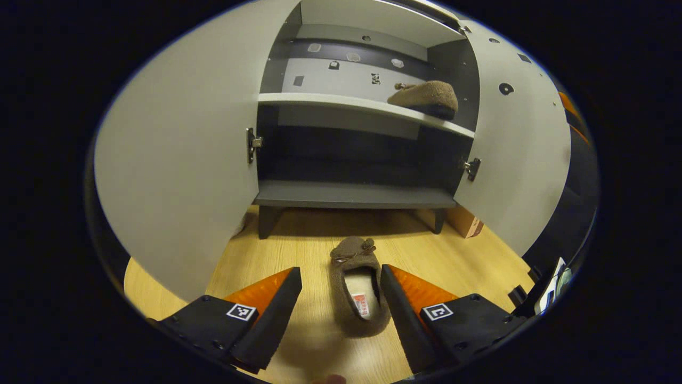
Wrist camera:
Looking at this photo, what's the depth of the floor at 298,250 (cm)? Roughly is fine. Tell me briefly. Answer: The estimated depth of the floor at 298,250 from the camera is 35 cm.
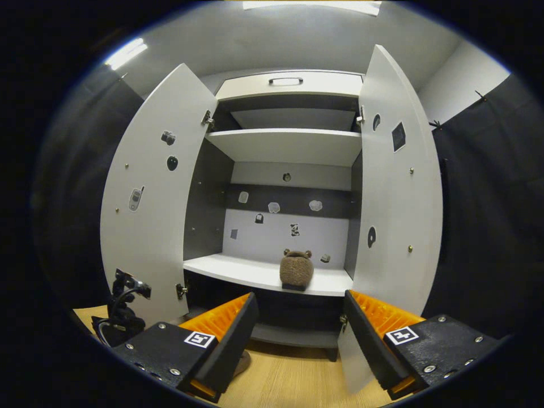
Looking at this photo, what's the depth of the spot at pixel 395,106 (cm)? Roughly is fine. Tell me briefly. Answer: The estimated depth of the spot at pixel 395,106 from the camera is 17 cm.
